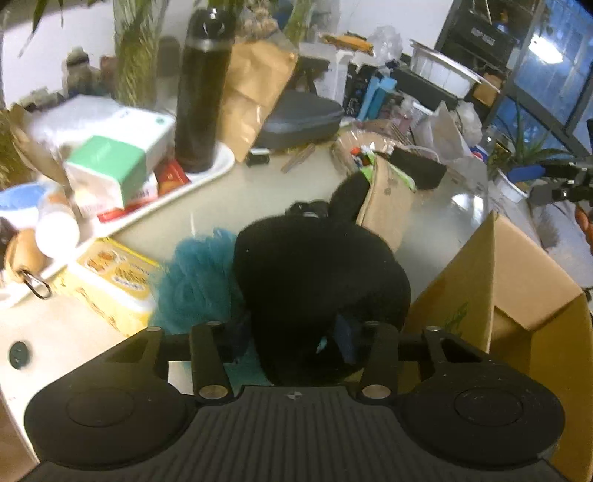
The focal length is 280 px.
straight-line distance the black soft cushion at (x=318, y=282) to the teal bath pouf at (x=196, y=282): 8 cm
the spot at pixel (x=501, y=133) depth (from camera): 120 cm
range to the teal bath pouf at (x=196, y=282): 17 cm
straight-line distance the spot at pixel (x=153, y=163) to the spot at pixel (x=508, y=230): 40 cm
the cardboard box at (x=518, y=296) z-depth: 22 cm
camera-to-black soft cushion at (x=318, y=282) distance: 16 cm
